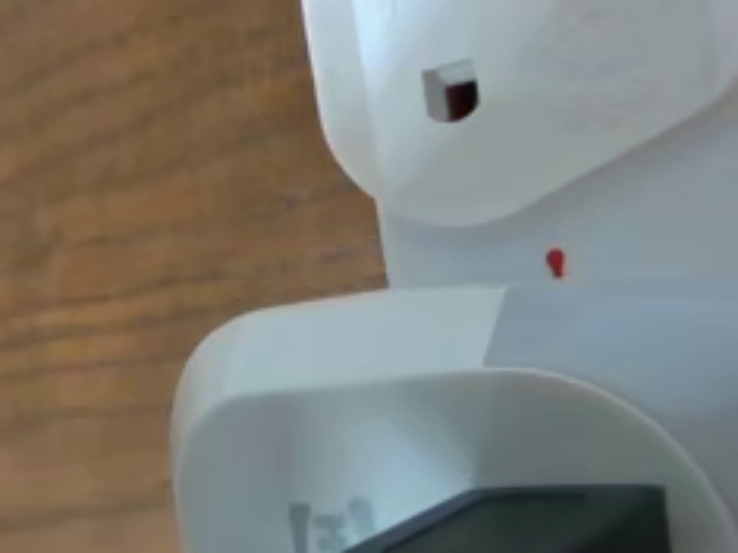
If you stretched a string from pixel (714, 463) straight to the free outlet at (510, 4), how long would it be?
About 2.2 in.
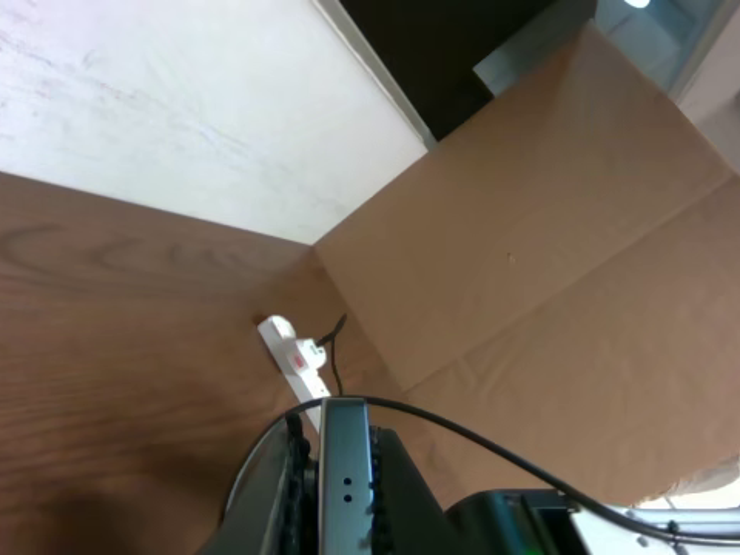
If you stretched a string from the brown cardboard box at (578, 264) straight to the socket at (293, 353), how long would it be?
About 23.3 in.
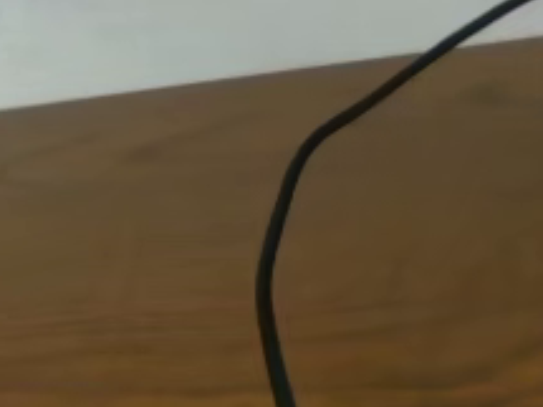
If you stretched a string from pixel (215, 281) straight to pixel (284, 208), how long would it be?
About 2.5 in.
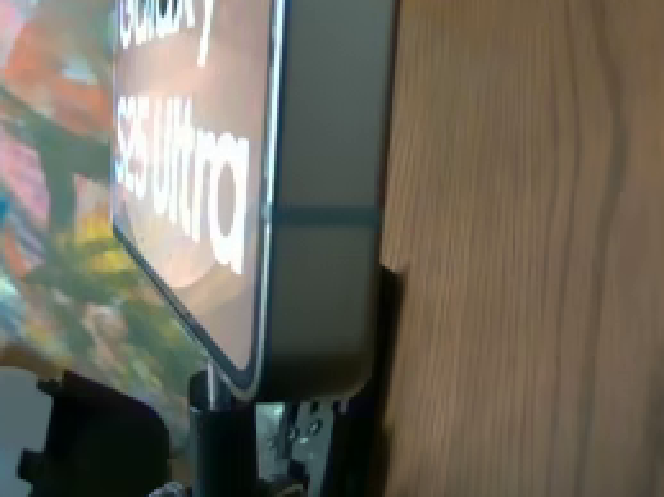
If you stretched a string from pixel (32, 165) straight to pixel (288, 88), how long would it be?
About 45.4 in.
